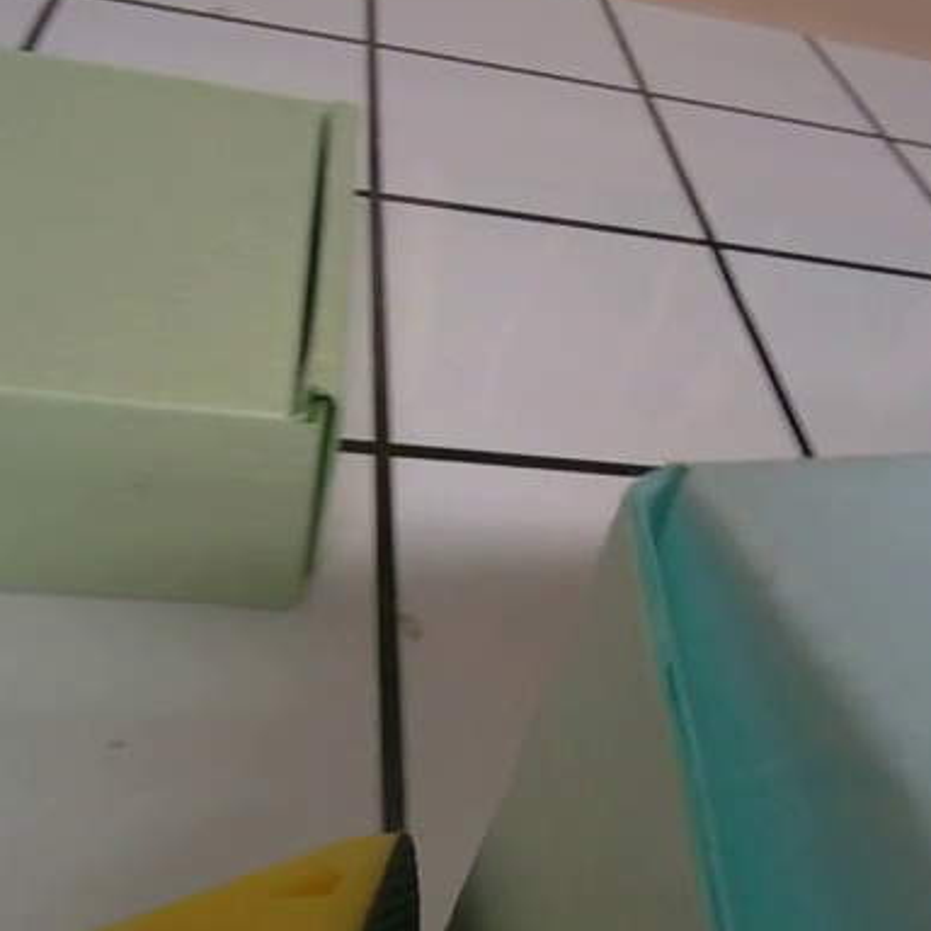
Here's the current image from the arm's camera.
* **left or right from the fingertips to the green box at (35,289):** left
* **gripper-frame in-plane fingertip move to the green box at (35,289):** 72 mm left, 41 mm up
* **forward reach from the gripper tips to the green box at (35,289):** 76 mm
